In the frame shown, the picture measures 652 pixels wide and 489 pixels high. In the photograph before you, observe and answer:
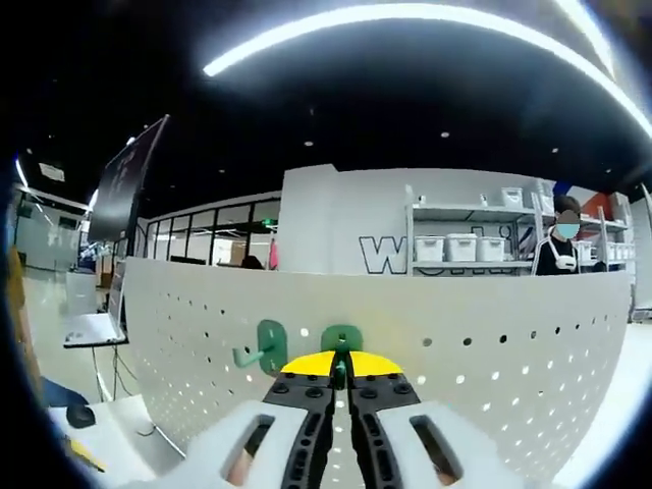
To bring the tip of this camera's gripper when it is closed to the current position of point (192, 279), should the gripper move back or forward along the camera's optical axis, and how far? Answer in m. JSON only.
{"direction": "forward", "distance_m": 0.044}

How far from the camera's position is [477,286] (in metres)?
0.107

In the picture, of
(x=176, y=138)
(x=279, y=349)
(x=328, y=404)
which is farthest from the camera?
(x=176, y=138)

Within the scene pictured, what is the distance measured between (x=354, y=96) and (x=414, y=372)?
2232 mm

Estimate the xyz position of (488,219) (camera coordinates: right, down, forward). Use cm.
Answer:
(175.0, -36.5, 206.0)

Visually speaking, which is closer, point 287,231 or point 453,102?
point 453,102

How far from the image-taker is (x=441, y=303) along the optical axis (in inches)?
4.41

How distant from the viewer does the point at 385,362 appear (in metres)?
0.096

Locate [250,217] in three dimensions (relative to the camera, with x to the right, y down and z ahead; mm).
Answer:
(-1647, -622, 3755)

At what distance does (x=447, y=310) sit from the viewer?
0.110 m

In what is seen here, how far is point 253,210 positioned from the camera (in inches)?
148.57

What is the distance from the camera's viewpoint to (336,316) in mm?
128

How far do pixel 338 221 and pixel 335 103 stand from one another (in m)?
1.481

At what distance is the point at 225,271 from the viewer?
0.158 metres

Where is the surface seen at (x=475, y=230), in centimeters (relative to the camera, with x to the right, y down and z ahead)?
(165.2, -24.3, 222.7)

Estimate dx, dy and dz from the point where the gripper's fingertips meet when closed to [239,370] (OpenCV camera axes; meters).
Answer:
(-0.093, 0.044, 0.018)

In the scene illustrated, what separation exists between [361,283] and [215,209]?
186.48 inches

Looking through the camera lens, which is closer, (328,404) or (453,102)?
(328,404)

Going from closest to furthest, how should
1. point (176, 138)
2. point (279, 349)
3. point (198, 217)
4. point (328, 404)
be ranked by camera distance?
point (328, 404), point (279, 349), point (176, 138), point (198, 217)

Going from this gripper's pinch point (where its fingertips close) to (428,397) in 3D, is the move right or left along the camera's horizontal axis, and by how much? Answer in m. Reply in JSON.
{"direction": "right", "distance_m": 0.046}

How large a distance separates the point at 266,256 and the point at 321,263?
1.389m

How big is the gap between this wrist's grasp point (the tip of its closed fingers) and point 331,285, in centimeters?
3.7

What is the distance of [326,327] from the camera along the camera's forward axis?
0.424ft

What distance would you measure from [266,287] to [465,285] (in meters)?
0.130

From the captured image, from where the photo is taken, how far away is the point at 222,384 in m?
0.150

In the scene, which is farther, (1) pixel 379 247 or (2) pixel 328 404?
(1) pixel 379 247

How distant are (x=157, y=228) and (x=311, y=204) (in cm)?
493.7
